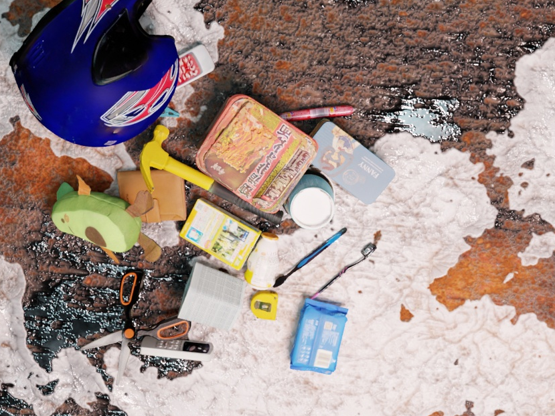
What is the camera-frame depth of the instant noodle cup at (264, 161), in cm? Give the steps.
Edges: (212, 125), (297, 182)
Physical size across the view ≈ 18.9 cm
Apparent size = √((297 - 212)² + (182 - 125)²) = 102 px
Focal length ≈ 610 px
Depth = focal length · physical size / apparent size = 610 · 18.9 / 102 = 113.0 cm
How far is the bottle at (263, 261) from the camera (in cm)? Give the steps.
Edges: (268, 232), (257, 289)
Physical size across the view ≈ 11.4 cm
Apparent size = √((268 - 257)² + (289 - 232)²) = 58 px
Depth = focal length · physical size / apparent size = 610 · 11.4 / 58 = 119.9 cm
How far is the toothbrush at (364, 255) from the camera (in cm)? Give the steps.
Edges: (312, 299), (375, 243)
Physical size across the view ≈ 16.8 cm
Apparent size = √((375 - 312)² + (299 - 243)²) = 84 px
Depth = focal length · physical size / apparent size = 610 · 16.8 / 84 = 122.0 cm
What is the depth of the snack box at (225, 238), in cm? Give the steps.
Edges: (188, 215), (251, 251)
Physical size across the view ≈ 14.3 cm
Apparent size = √((251 - 188)² + (251 - 215)²) = 73 px
Depth = focal length · physical size / apparent size = 610 · 14.3 / 73 = 119.5 cm
